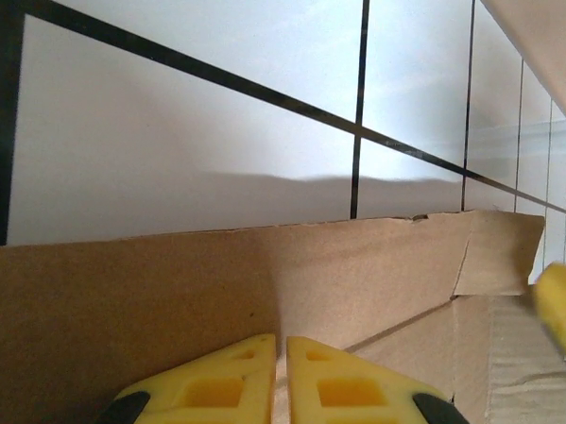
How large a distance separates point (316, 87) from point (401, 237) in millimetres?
63

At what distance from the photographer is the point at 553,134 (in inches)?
13.89

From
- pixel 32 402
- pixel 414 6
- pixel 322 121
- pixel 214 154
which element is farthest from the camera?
pixel 414 6

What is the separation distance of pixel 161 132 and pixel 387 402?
0.07 metres

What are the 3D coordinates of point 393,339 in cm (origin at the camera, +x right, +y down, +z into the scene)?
(4.3, 5.0, 14.6)

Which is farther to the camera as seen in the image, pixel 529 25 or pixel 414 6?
pixel 529 25

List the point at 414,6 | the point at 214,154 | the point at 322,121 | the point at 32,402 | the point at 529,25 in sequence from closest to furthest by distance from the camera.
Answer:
1. the point at 32,402
2. the point at 214,154
3. the point at 322,121
4. the point at 414,6
5. the point at 529,25

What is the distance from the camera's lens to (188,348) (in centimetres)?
7.8

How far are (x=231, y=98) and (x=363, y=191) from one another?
0.06m

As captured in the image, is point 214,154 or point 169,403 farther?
point 214,154

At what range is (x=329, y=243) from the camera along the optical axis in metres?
0.11

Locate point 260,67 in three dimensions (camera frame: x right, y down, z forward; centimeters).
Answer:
(-0.6, -3.8, 9.9)

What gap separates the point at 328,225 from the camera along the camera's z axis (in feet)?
0.35

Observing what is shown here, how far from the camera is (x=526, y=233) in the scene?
195mm

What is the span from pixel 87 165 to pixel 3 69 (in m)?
0.02

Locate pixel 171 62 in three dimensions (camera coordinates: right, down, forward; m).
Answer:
(-0.024, -0.033, 0.081)

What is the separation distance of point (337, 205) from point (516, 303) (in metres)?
0.16

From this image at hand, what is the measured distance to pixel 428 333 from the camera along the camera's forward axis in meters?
0.17

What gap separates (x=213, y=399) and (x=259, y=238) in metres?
0.04

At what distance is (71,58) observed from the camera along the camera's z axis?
0.221ft

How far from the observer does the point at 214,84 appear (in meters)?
0.09

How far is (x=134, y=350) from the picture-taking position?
7.0cm

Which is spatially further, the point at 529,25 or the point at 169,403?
the point at 529,25
